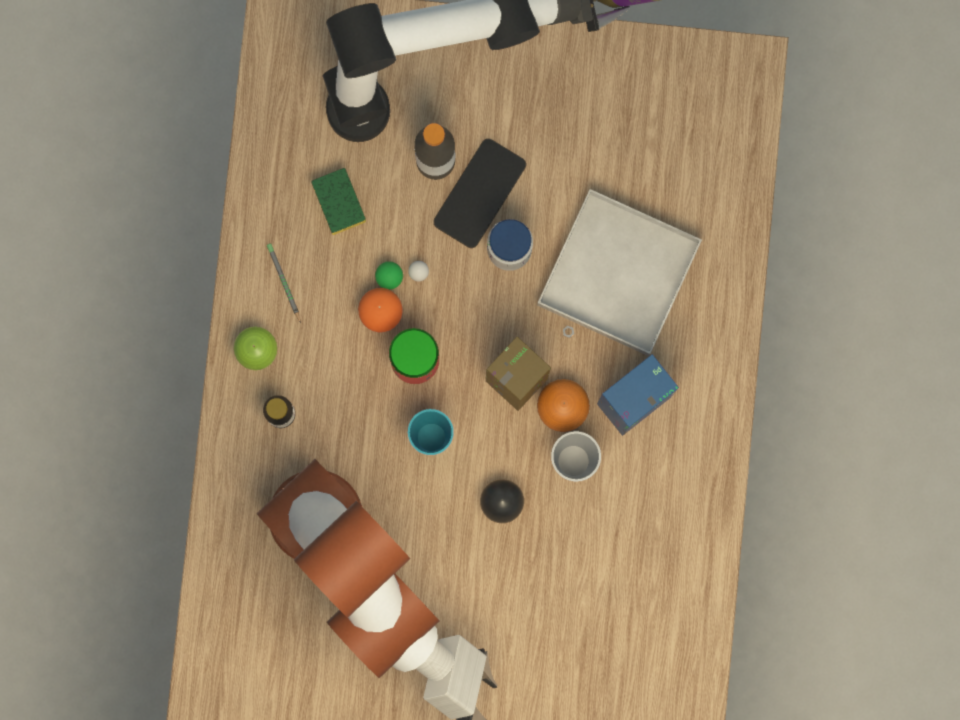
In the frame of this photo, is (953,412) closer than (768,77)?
No

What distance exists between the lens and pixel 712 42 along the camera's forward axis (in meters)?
4.42

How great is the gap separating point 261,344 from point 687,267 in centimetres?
65.0

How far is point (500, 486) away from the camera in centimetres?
429.0

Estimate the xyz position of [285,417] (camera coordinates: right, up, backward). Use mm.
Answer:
(-288, -85, -4279)

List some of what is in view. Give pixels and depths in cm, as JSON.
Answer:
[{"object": "tray", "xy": [619, 272], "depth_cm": 437.9}, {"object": "can", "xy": [414, 356], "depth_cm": 425.7}]

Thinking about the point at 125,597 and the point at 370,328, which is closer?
the point at 370,328

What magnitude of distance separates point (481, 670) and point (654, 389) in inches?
18.71

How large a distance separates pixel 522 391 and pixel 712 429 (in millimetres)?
352

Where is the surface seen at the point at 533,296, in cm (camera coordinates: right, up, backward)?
(8.1, 9.6, -437.8)

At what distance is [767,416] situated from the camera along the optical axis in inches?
200.56

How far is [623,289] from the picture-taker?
437.6 centimetres

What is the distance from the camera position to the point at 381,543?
386.0cm

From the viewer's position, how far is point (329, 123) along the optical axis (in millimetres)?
4389

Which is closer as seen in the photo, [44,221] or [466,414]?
[466,414]

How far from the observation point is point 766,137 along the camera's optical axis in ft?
14.45

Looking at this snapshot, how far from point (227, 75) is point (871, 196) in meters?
1.17

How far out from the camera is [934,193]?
5134 mm
